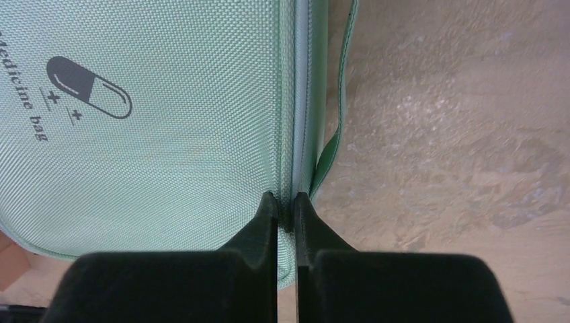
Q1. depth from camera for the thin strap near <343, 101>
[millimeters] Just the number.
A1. 194

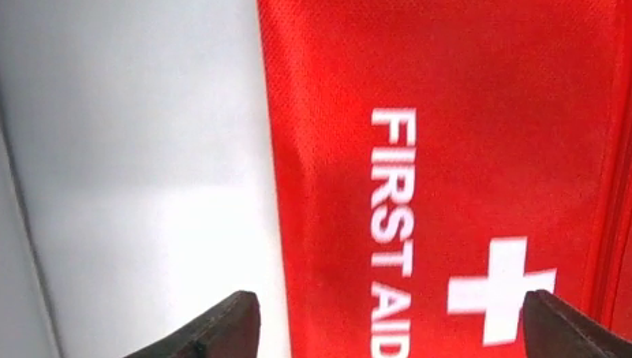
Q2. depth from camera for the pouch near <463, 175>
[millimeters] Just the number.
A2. 171

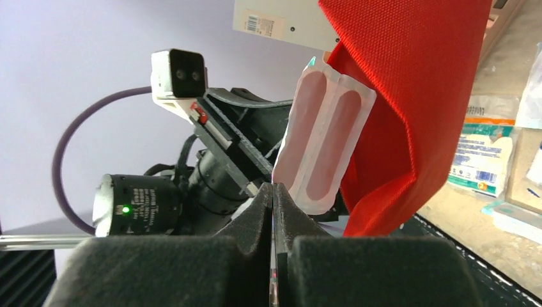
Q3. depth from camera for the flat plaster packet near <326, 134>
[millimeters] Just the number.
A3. 144

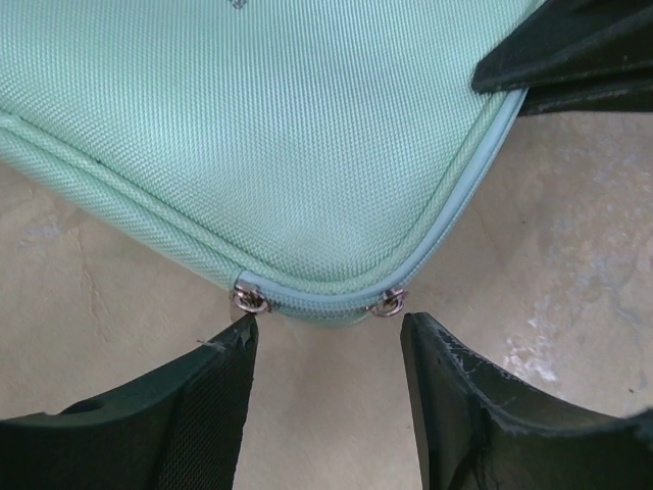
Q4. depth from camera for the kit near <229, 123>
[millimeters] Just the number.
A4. 155

